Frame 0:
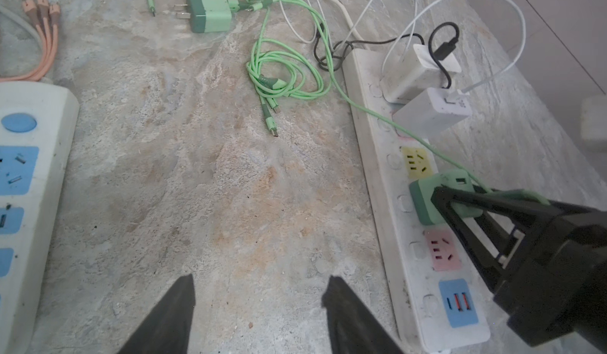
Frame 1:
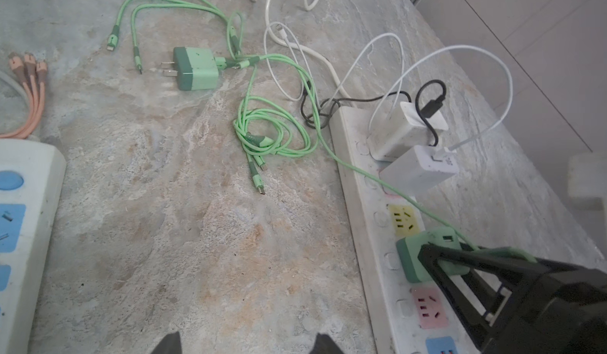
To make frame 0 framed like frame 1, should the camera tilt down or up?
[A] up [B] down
[A]
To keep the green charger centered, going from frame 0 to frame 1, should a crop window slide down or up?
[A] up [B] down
[B]
